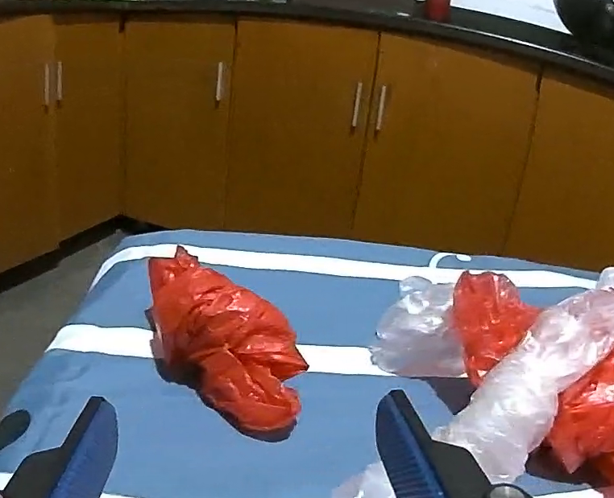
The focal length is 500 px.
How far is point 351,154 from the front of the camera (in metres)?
1.219

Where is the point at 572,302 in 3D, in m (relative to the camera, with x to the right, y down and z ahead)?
(0.141, 0.026, 0.236)

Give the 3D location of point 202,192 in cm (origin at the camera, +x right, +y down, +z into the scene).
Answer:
(-30.1, -16.6, 141.7)

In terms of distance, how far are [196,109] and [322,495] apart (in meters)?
1.265

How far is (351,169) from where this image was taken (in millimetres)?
1231

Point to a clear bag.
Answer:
(532, 393)

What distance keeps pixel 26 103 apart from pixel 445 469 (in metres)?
1.307

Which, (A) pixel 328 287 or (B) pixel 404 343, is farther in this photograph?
(A) pixel 328 287

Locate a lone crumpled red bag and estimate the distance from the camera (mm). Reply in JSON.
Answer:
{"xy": [221, 344], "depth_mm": 255}

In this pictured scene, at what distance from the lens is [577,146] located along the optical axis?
100.8 cm

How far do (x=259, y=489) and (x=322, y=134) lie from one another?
109.0 cm

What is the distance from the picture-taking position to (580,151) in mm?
1006

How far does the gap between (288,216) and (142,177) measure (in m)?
0.498

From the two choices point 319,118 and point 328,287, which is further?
point 319,118

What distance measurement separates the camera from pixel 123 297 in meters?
0.346

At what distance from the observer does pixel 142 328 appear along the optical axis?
0.315 m

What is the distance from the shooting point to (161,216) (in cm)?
150.8

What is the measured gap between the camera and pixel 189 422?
0.247 meters

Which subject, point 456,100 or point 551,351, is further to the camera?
point 456,100
